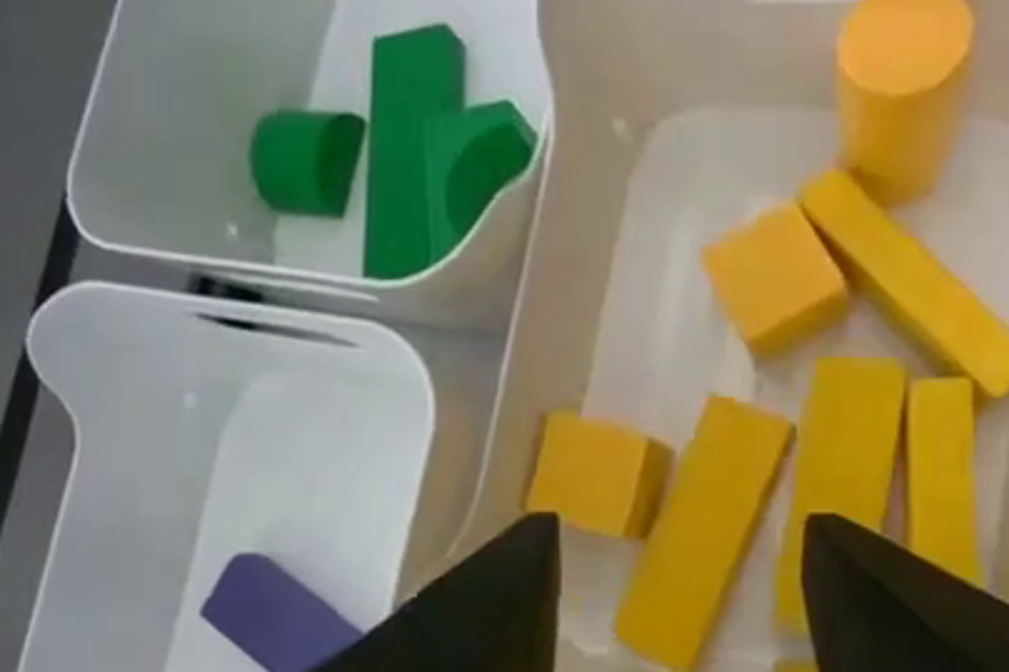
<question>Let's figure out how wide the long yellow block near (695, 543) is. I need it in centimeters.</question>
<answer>2.5</answer>
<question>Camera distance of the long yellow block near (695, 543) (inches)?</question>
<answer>8.9</answer>
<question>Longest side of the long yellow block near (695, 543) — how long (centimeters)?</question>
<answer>7.5</answer>
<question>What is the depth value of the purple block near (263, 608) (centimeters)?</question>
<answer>26.8</answer>
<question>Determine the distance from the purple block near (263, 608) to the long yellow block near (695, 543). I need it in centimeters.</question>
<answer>14.6</answer>
